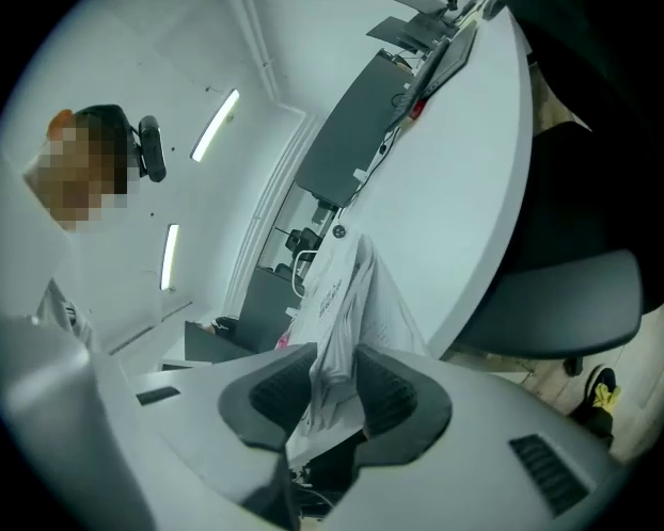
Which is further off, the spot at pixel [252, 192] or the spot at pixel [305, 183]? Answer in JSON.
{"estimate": "spot at pixel [252, 192]"}
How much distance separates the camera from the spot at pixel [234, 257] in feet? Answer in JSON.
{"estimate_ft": 10.6}
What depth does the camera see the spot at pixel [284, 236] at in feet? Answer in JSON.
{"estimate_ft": 12.4}
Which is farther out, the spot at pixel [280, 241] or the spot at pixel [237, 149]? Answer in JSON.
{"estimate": "spot at pixel [280, 241]"}
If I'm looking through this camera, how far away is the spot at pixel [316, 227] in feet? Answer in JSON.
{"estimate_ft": 11.5}
